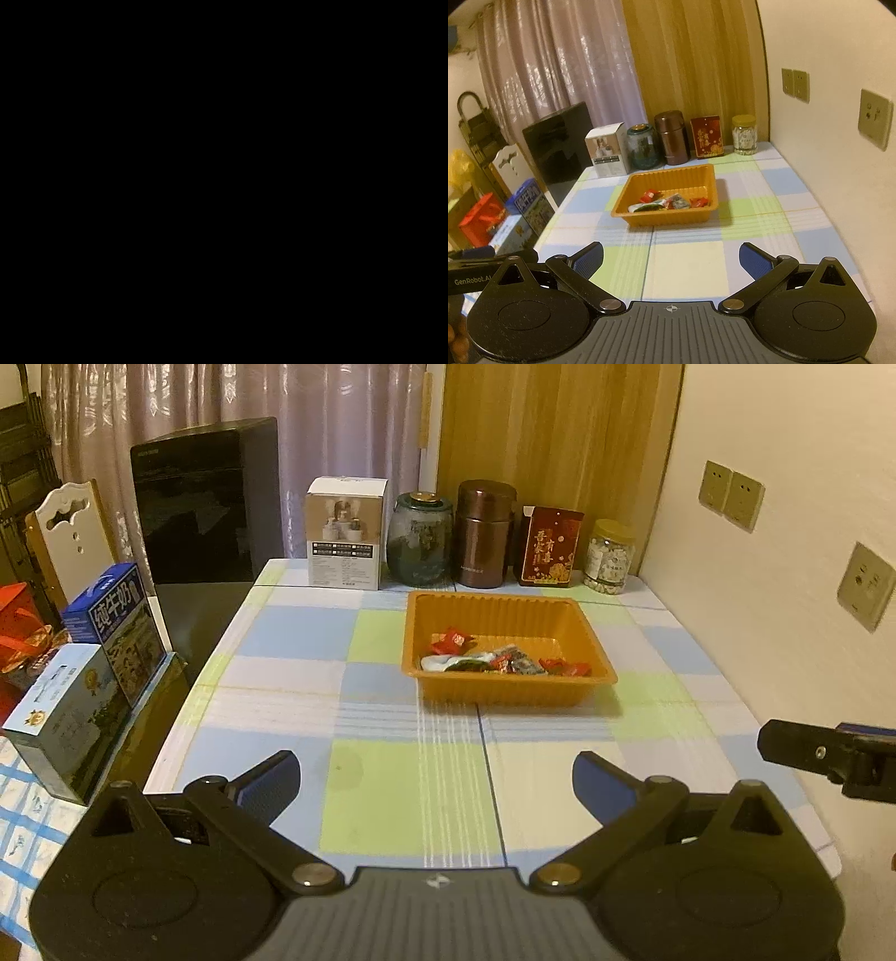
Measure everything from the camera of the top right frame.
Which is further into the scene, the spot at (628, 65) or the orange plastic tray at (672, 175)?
the spot at (628, 65)
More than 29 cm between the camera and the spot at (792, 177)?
yep
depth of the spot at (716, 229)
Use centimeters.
approx. 50.0 cm
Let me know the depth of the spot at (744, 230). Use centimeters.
approx. 47.7 cm
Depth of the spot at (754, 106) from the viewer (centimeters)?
approx. 75.0 cm
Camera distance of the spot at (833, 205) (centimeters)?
approx. 41.0 cm
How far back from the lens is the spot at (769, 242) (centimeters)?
approx. 43.2 cm
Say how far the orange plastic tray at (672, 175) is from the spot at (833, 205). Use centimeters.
approx. 48.1 cm
